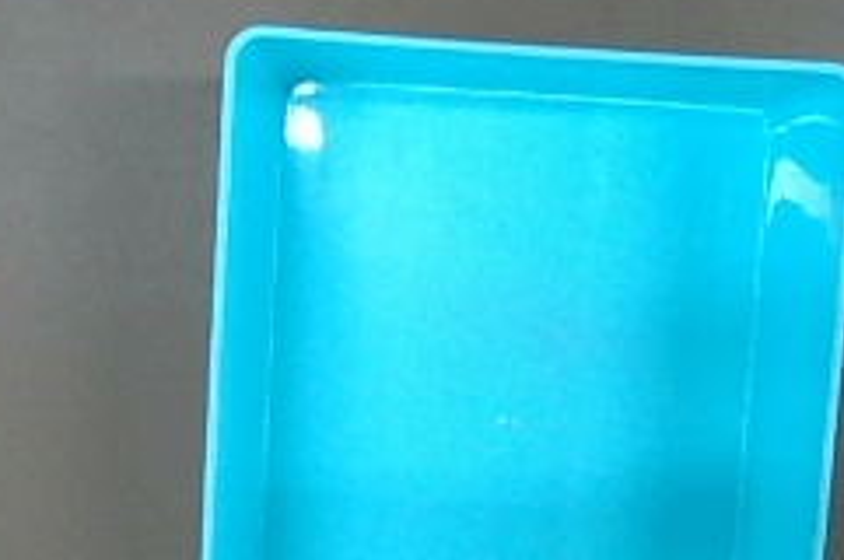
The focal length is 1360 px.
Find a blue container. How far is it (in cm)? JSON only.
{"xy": [530, 285], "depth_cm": 61.9}
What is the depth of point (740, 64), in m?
0.513
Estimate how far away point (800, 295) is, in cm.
57.0
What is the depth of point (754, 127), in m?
0.615
